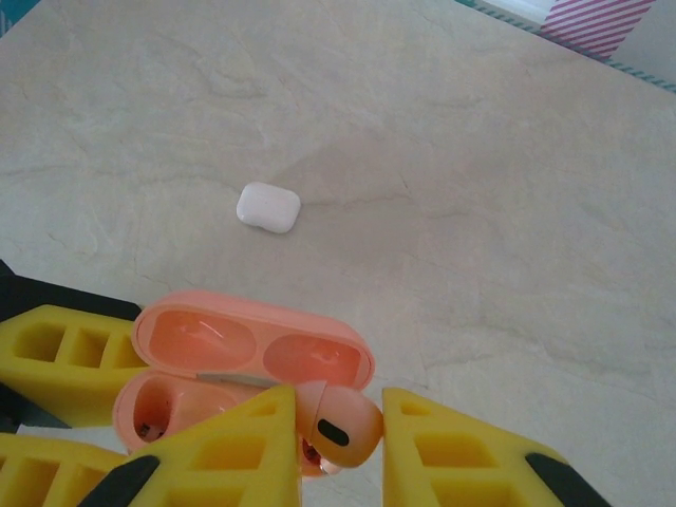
Tell me how much more distant the spot at (421, 352) is than the spot at (136, 456). Reply in plain English. Depth-wise, the spot at (421, 352) exceeds the spot at (136, 456) by 0.314 meters.
How far into the scene is the spot at (537, 126), counting from the camera? Reply in plain English. From the viewpoint of this photo, the spot at (537, 126) is 0.451 meters away.
What's the z-distance of the spot at (176, 251) from the camera? Reply in plain English. From the lens, the spot at (176, 251) is about 0.411 meters away.
Let me check the distance from the spot at (587, 462) to the spot at (421, 352). Reply in plain English. Straight-line distance, the spot at (587, 462) to the spot at (421, 352): 0.163 meters.
Distance from camera to the spot at (363, 67): does it exceed 0.9 meters? No
